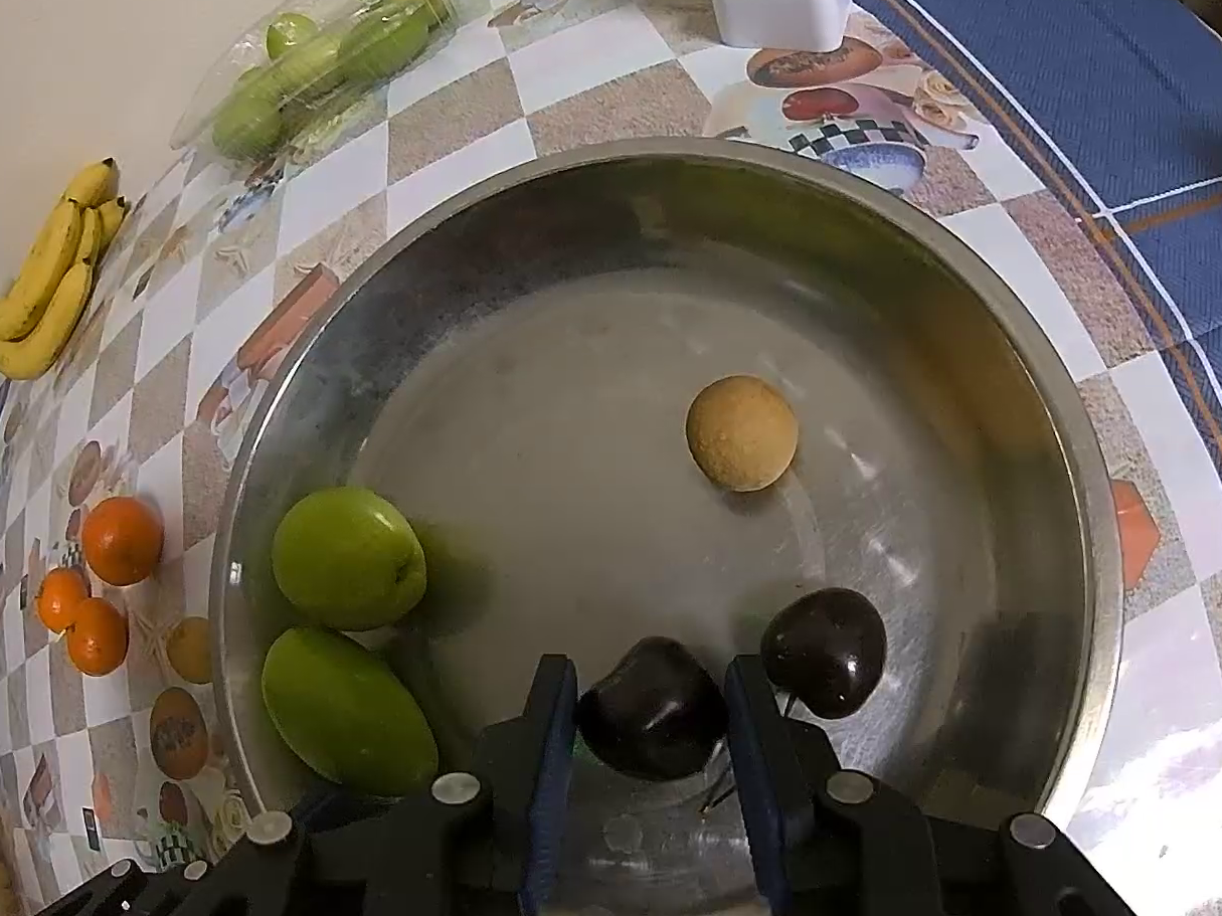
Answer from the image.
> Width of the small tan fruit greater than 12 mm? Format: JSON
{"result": true}
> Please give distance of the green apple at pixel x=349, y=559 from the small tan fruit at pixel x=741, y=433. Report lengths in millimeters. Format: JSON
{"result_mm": 101}
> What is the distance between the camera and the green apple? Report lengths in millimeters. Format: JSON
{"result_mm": 143}
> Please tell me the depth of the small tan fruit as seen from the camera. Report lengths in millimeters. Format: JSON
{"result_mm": 131}
